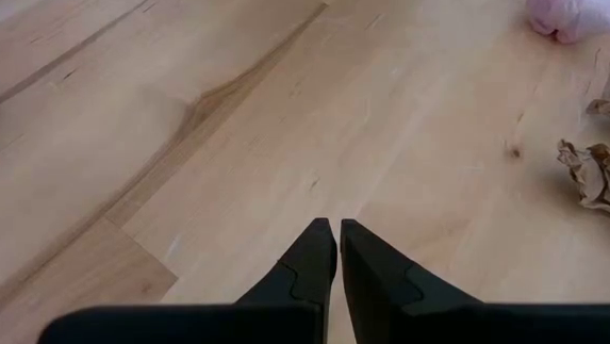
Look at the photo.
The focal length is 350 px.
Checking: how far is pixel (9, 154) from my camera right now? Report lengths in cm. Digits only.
15.4

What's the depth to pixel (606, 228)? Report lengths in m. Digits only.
0.164

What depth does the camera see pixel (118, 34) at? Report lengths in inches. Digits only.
7.5

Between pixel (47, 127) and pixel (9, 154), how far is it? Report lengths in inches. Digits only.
0.8

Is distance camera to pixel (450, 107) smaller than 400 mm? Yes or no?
yes

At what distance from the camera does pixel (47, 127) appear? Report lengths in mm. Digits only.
162

